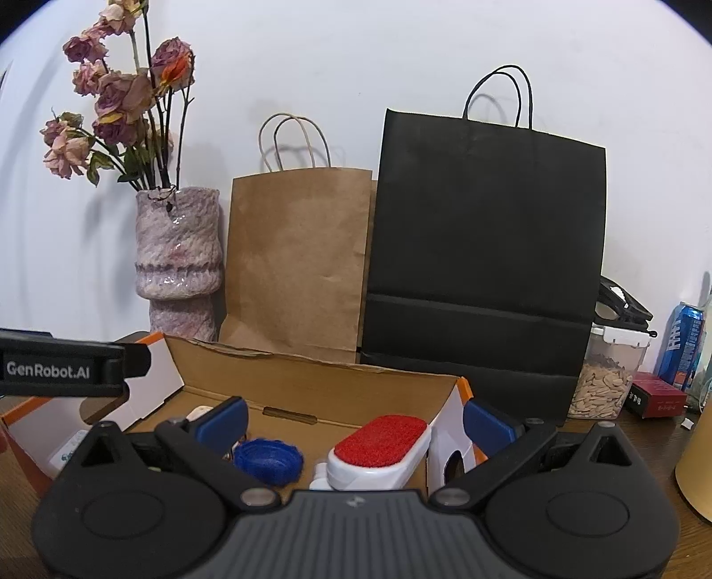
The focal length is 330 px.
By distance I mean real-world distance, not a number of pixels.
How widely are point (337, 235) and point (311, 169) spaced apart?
0.091 metres

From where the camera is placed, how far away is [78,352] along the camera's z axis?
0.099 m

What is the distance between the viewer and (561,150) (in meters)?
0.261

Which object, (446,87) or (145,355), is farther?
(446,87)

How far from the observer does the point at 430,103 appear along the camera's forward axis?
14.36 inches

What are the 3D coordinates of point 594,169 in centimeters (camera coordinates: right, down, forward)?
(24.9, -16.1, 25.4)

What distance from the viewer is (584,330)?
29.5cm

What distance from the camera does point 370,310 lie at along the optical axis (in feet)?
1.115

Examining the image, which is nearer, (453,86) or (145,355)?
(145,355)

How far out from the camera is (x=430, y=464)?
0.256 metres

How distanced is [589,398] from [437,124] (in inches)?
14.23

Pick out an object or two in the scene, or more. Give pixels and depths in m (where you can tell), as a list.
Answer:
- blue can (683, 345)
- blue bottle cap (268, 460): 0.233 m
- red box (654, 394)

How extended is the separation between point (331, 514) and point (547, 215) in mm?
333

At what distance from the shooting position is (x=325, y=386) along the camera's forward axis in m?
0.313

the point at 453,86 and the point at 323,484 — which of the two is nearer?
the point at 323,484

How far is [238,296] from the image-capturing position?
432 millimetres

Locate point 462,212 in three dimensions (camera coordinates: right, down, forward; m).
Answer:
(0.103, -0.108, 0.302)

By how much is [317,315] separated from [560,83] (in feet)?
1.583
